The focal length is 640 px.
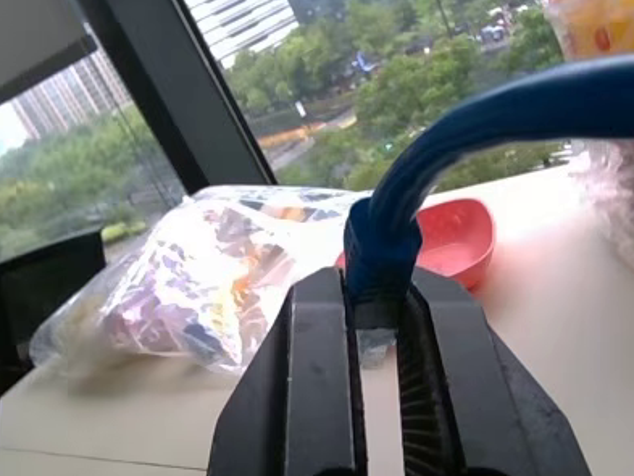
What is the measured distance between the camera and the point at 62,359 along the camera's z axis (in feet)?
2.282

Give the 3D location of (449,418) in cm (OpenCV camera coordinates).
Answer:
(1.4, 1.9, 6.5)

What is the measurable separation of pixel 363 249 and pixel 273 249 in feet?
1.641

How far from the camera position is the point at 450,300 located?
82 millimetres

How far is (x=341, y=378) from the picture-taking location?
68 millimetres

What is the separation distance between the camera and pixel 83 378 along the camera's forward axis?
0.696m

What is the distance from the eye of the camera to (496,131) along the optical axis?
2.38 inches

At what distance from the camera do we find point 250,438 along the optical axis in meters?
0.064

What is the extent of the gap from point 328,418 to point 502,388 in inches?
0.77

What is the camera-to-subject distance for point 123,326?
62.6 centimetres

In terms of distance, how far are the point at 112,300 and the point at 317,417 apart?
629mm

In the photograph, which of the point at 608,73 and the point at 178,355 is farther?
the point at 178,355

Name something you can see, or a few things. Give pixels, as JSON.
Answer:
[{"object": "blue Ethernet cable", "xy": [617, 96]}]

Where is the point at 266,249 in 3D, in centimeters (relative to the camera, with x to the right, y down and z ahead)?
(-4.5, 1.1, 58.2)

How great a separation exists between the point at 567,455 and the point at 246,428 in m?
0.033

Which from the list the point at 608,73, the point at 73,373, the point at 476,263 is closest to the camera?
the point at 608,73

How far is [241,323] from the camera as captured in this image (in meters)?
0.538

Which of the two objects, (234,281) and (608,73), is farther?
(234,281)
